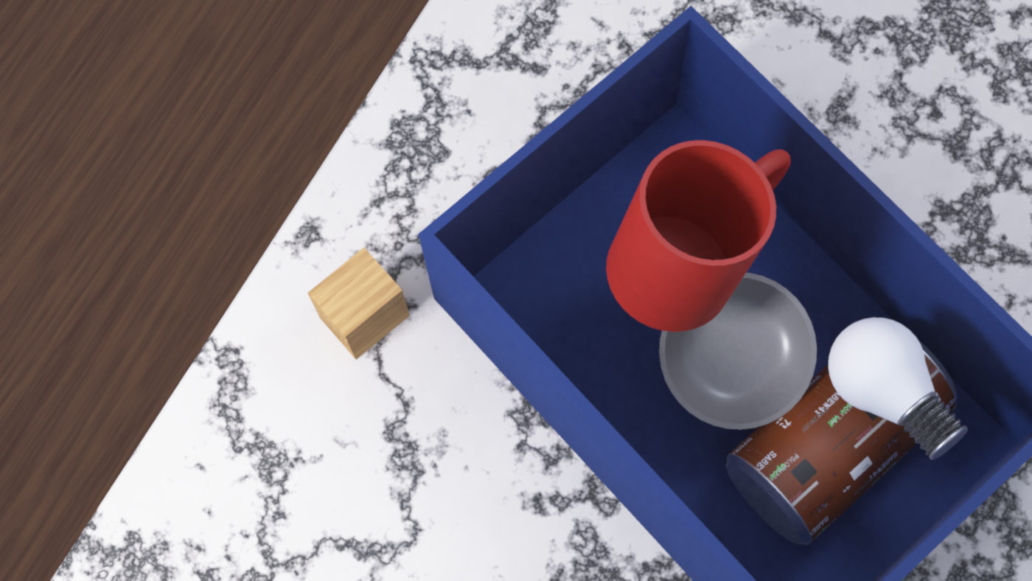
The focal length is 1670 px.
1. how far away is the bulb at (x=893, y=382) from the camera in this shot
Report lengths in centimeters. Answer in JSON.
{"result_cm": 86.5}
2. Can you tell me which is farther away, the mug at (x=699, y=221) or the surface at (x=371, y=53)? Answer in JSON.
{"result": "surface at (x=371, y=53)"}
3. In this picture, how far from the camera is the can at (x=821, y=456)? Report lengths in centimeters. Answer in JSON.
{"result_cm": 90.0}
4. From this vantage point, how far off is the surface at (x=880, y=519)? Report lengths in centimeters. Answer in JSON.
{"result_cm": 95.5}
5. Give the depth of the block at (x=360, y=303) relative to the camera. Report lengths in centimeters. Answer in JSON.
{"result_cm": 94.9}
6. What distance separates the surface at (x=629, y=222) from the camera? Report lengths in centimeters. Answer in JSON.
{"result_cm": 86.0}
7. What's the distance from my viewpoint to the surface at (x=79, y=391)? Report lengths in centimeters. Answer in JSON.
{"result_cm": 169.9}
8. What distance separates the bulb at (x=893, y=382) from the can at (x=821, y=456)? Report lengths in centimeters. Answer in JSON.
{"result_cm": 6.3}
